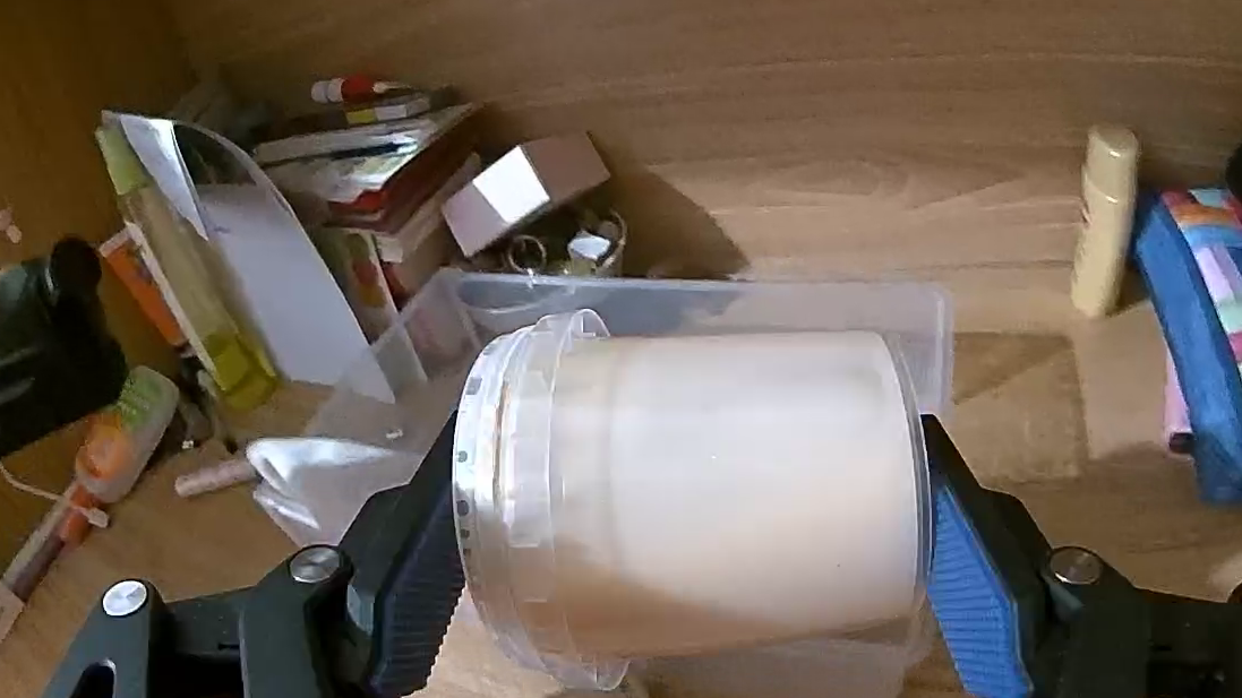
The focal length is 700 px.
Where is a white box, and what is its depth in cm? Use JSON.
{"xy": [521, 190], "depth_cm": 36.1}
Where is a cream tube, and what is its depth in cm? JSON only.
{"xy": [1104, 224], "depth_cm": 30.1}
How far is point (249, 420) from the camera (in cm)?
40.2
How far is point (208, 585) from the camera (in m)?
0.285
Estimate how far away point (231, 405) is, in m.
0.411
